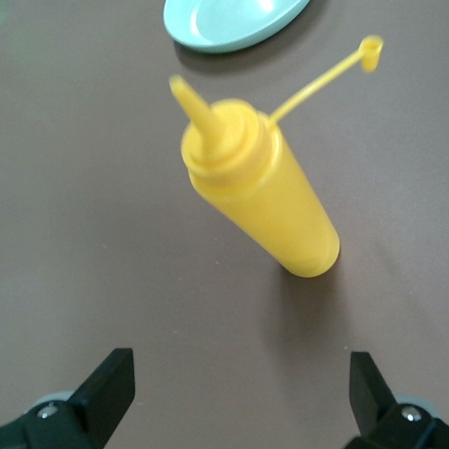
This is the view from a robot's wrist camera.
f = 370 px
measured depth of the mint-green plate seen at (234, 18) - 42 centimeters
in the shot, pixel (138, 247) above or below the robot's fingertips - above
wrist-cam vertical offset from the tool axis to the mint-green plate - 26 centimeters up
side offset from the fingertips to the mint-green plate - 3 centimeters to the left
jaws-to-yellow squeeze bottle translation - 1 centimeter to the right, 7 centimeters up, 0 centimeters forward
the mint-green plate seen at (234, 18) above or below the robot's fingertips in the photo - above
